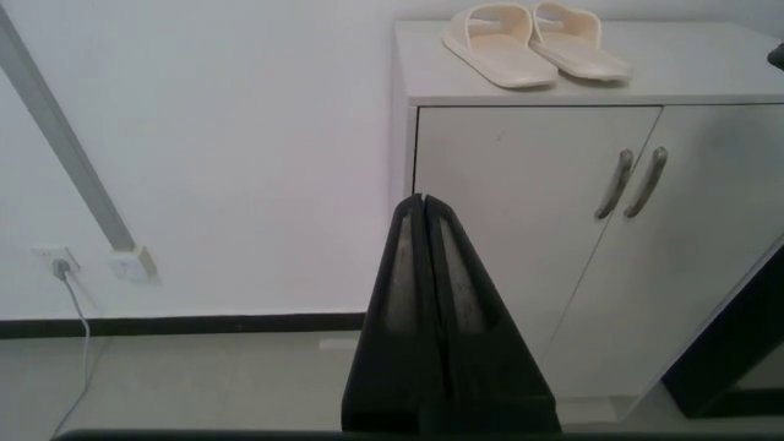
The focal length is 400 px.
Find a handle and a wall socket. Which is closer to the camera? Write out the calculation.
Handle: pixel (619, 183), depth ≈ 41.3 cm
Wall socket: pixel (47, 255), depth ≈ 77.7 cm
Compare the depths: 41.3 < 77.7
Answer: handle
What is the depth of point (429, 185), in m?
0.405
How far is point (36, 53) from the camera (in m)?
0.559
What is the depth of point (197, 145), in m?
0.654
